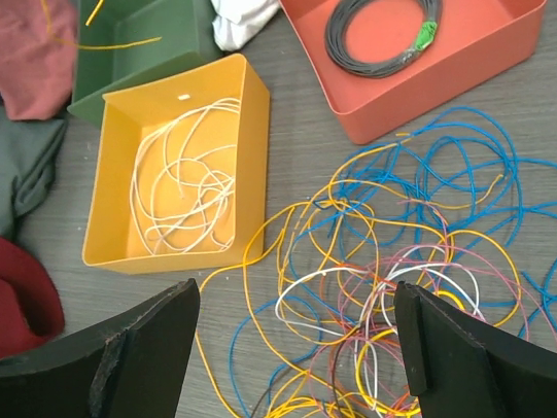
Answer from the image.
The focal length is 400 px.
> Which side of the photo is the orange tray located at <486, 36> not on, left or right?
left
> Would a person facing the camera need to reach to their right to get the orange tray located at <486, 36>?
no
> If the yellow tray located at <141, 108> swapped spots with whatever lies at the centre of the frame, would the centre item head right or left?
left
